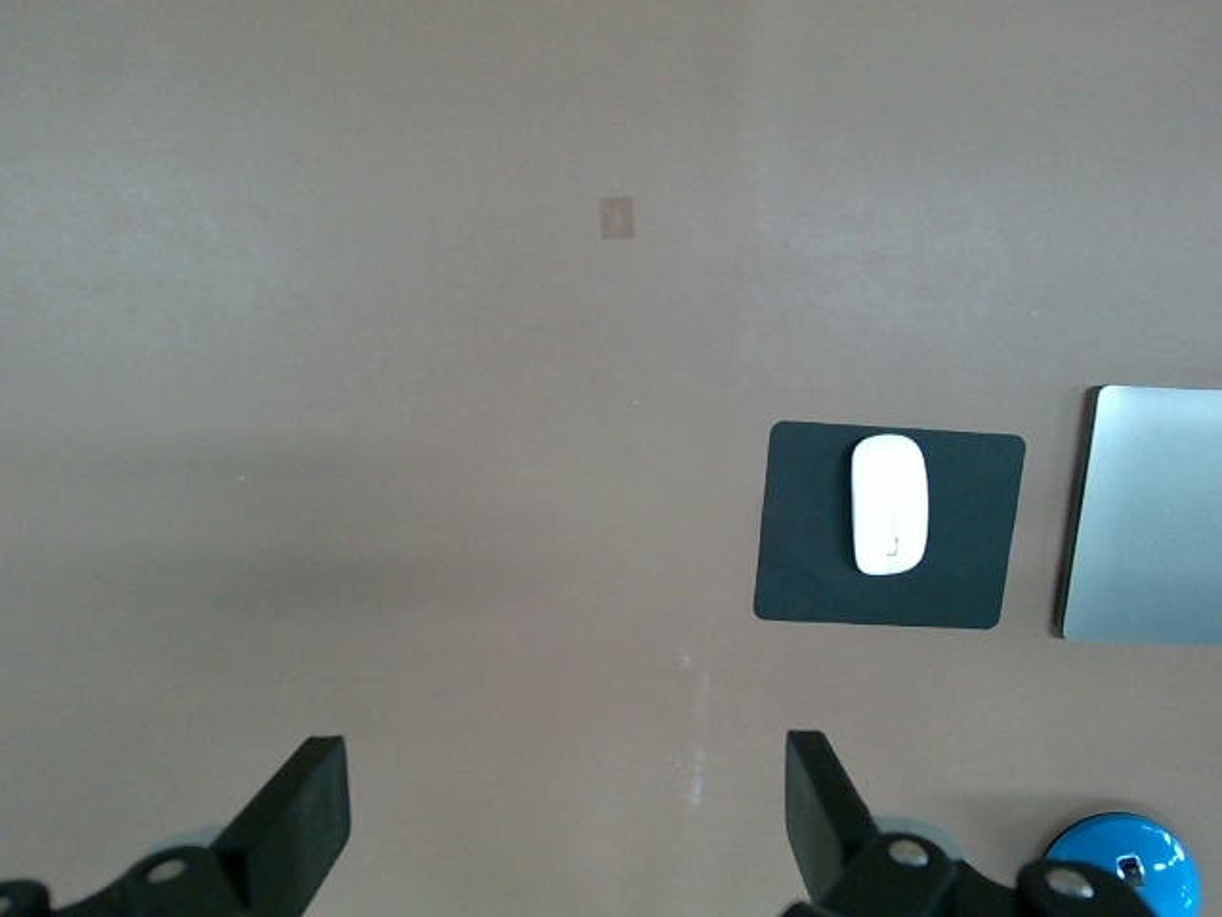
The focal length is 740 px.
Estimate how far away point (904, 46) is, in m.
0.53
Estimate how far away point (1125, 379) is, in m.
0.57
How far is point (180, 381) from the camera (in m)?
0.55
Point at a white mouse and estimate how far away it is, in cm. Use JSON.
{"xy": [888, 463], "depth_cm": 56.4}
